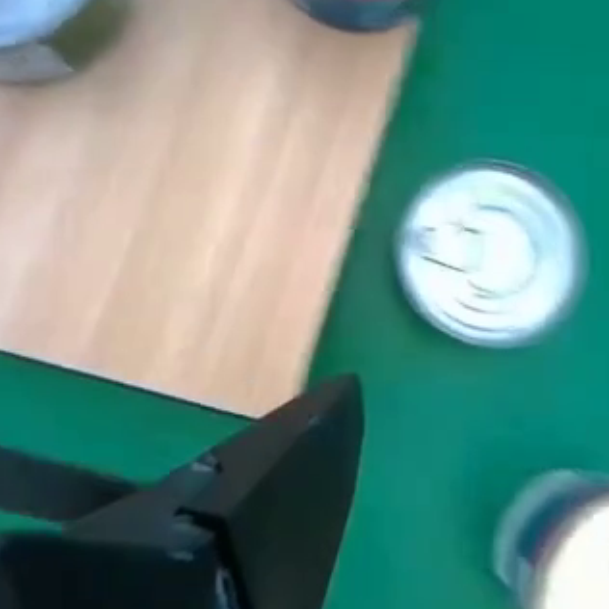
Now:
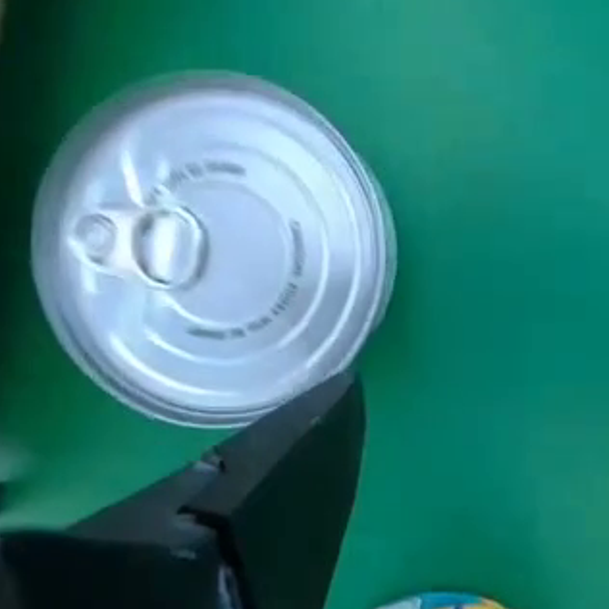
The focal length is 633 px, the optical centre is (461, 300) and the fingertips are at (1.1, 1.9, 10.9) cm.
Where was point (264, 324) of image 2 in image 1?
[512, 294]
